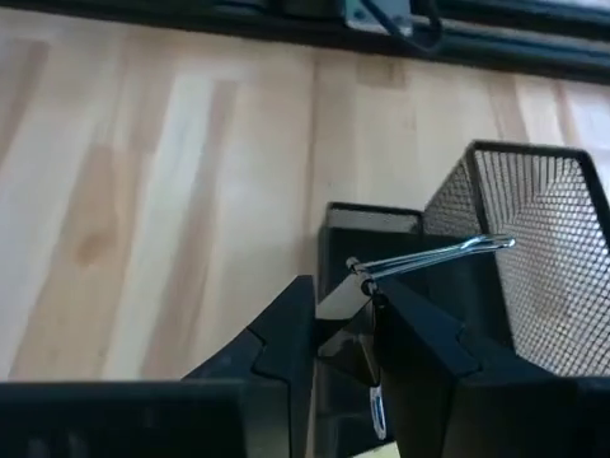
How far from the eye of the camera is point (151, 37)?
0.31 metres

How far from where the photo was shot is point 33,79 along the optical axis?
0.917ft

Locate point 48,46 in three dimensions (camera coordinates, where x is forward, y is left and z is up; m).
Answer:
(0.293, 0.182, 0.130)

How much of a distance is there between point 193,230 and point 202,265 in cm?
2.2

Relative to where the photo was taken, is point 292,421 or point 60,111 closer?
point 292,421

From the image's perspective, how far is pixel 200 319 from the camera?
22.5 centimetres

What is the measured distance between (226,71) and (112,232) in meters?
0.14

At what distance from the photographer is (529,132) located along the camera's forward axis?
31.0cm

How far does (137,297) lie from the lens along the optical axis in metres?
0.23

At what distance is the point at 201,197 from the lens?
0.841 ft

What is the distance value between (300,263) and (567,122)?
0.24 metres

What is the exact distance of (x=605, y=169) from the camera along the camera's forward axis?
0.30 m

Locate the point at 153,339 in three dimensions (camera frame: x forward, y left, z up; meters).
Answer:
(0.218, 0.080, -0.058)

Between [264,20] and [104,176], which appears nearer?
[104,176]

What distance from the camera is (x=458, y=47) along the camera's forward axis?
0.32 m

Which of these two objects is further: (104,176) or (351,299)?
(104,176)

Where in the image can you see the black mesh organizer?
(531, 242)

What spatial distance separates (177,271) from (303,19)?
0.692 feet
